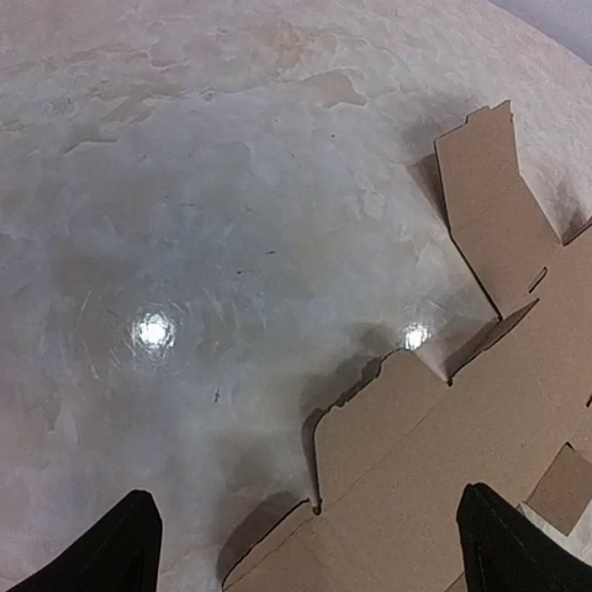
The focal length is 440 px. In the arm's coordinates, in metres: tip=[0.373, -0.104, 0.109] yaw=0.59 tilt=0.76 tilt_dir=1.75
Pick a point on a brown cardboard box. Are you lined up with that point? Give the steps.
Brown cardboard box: pixel (540, 418)
Spot straight below the gripper: (227, 458)
Offset right in the picture: about 0.207 m
Offset up in the picture: about 0.002 m
Picture right, in the arm's axes = (cos(yaw), sin(yaw)) = (cos(0.59), sin(0.59)) = (0.831, 0.556)
Picture up, in the arm's axes = (-sin(yaw), cos(yaw)) = (-0.556, 0.831)
Move = offset right * picture right + offset up * picture up = 0.207 * (0.831, 0.556) + 0.002 * (-0.556, 0.831) = (0.171, 0.117) m
Goal = tip + move = (0.373, -0.104) + (0.171, 0.117) = (0.544, 0.013) m
Length of the move = sqrt(0.171^2 + 0.117^2) = 0.207 m
Lined up (within 0.02 m)? 0.207 >= 0.02, so no
